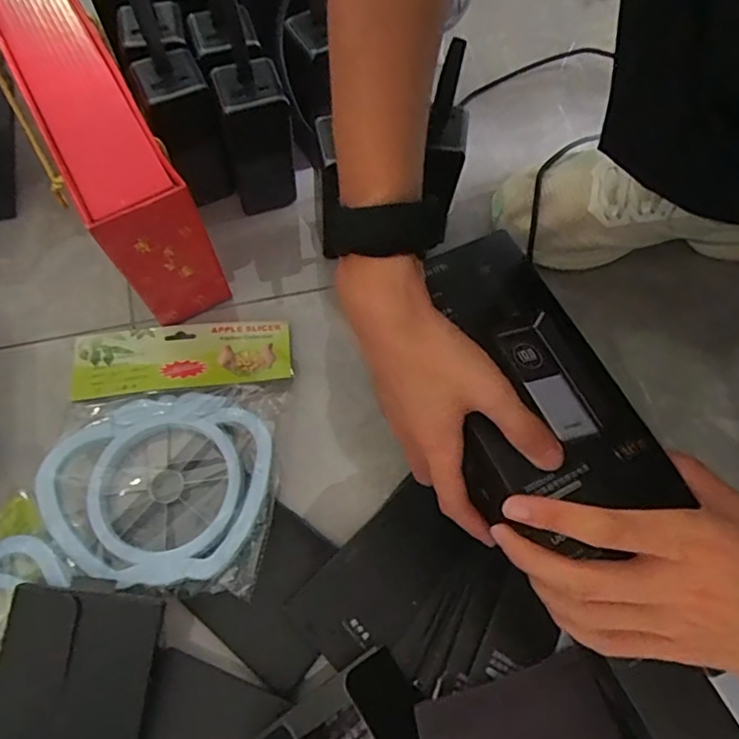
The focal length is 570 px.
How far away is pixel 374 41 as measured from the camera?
277 millimetres

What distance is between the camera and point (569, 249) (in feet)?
1.680

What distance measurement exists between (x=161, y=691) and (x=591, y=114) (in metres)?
0.667

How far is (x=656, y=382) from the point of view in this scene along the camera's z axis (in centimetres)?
50.4

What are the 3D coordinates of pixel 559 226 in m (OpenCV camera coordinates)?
(0.165, -0.125, 0.498)

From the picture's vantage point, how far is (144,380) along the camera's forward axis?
46.2 centimetres

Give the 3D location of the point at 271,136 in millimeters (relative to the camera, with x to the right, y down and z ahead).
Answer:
(-87, -207, 495)

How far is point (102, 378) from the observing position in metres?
0.466

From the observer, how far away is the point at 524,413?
1.050ft

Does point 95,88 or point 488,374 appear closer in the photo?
point 488,374

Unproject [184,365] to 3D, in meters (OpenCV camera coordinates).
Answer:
(-0.154, -0.003, 0.467)

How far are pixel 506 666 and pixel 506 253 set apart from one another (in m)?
0.265

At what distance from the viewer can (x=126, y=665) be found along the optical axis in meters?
0.360

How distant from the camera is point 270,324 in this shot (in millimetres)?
488

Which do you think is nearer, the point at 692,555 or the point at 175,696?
the point at 692,555

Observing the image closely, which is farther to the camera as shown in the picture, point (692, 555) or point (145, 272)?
point (145, 272)

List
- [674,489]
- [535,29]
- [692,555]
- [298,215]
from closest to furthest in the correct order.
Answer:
[692,555] → [674,489] → [298,215] → [535,29]

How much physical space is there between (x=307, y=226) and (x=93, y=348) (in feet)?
0.754

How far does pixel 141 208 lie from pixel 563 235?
34.9 cm

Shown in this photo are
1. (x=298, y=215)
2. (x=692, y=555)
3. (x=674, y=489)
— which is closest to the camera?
(x=692, y=555)

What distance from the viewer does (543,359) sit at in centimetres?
36.2

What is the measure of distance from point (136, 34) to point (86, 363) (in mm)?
270

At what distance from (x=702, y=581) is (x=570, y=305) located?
0.297 m
